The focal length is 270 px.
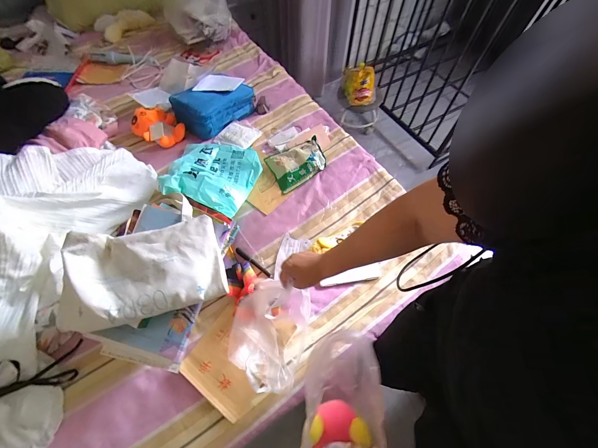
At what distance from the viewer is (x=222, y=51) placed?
136.9 cm

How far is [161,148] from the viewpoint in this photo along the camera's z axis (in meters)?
1.003

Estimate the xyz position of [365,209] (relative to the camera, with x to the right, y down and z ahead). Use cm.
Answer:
(22.0, -4.9, 87.8)

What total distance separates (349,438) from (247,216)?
1.991 ft

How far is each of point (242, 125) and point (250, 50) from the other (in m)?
0.601

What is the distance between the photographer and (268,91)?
3.770 feet

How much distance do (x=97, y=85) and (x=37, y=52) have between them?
22.26 inches

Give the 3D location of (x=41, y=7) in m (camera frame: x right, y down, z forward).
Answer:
(-1.433, -1.204, 1.479)

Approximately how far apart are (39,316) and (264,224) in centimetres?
58.3

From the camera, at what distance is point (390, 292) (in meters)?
0.746

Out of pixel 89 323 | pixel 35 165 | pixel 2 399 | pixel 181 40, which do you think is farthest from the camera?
pixel 181 40

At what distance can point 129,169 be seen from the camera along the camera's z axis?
86.5 cm

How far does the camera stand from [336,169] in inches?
37.10

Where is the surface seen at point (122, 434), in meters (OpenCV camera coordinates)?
(-0.391, 0.468, 0.589)

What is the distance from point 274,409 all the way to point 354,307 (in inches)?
12.12

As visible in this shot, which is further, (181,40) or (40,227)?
(181,40)

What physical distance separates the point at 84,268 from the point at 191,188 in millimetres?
322

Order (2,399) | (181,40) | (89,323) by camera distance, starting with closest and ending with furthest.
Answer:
(89,323), (2,399), (181,40)

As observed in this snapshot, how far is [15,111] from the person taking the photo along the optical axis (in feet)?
2.911

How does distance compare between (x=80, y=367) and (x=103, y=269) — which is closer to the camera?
(x=103, y=269)

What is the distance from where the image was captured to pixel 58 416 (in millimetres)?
595

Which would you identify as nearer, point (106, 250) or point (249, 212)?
point (106, 250)

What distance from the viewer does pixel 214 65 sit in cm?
137.3
